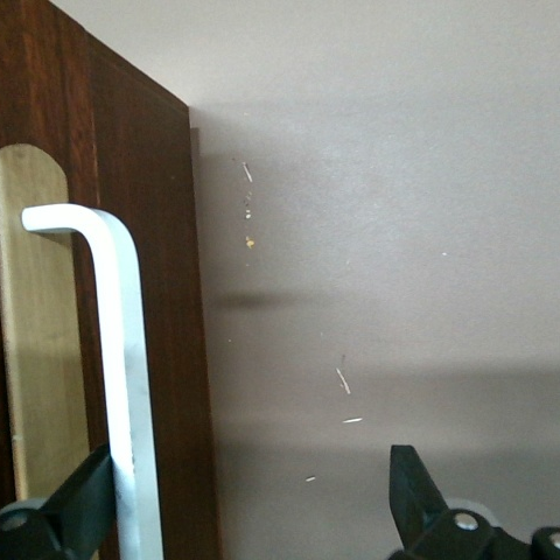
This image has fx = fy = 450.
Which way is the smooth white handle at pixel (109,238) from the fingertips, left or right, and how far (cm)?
About 4.2 centimeters to the left, I think.
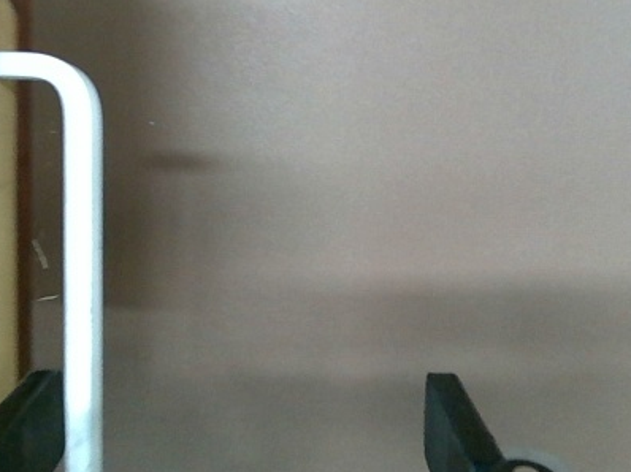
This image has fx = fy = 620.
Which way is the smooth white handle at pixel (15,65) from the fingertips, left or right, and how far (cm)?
About 5.6 centimeters to the left, I think.
